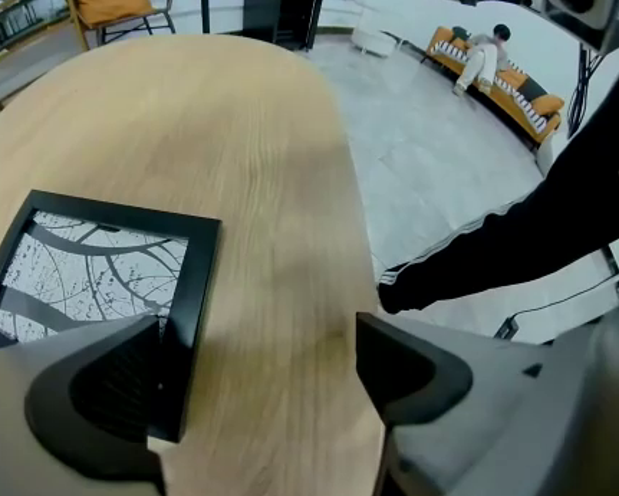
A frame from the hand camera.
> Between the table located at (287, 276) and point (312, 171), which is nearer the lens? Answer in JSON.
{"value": "table located at (287, 276)"}
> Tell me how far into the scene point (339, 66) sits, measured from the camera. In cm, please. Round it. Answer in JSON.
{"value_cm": 133}
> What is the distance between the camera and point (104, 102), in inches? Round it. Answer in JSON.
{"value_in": 5}
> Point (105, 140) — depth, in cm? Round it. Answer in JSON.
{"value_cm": 13}
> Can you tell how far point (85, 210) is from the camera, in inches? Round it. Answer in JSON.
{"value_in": 4}
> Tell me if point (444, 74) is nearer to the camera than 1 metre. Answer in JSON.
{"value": false}
